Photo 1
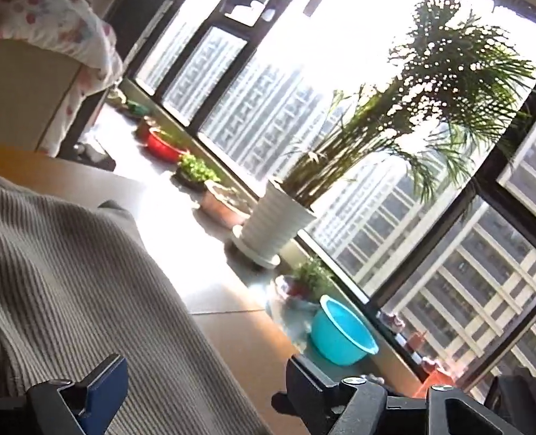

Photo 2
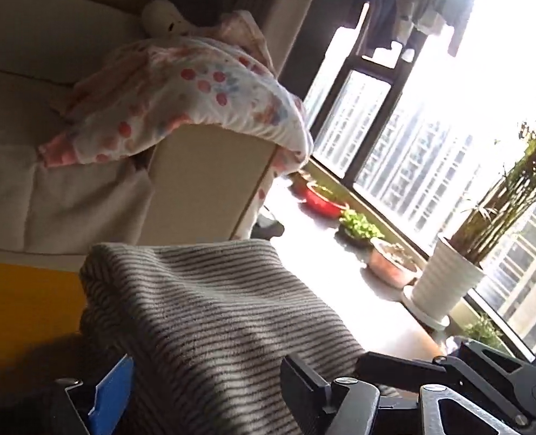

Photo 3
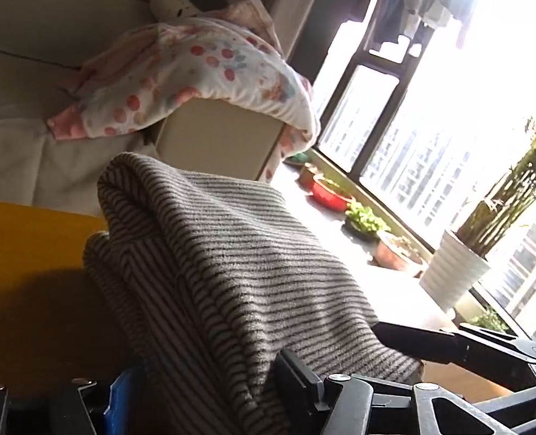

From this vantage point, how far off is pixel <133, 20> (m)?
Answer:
approximately 1.1 meters
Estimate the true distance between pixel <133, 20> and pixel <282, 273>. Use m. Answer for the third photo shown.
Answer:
approximately 1.3 meters
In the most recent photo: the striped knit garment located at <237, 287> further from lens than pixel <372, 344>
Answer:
nope
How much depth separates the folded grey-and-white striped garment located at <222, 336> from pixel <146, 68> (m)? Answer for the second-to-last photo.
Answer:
approximately 0.5 meters
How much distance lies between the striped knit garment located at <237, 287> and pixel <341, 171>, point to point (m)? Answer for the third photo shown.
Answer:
approximately 3.2 meters
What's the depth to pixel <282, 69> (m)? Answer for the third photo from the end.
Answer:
approximately 2.8 meters
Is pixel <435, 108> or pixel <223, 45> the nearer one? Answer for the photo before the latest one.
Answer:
pixel <223, 45>
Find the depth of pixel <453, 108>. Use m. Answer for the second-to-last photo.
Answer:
approximately 2.5 meters
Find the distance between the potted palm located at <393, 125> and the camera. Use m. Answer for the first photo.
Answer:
approximately 2.0 meters
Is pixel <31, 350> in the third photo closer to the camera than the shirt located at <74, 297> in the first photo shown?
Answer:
yep
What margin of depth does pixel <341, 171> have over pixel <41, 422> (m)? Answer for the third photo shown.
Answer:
approximately 3.2 meters
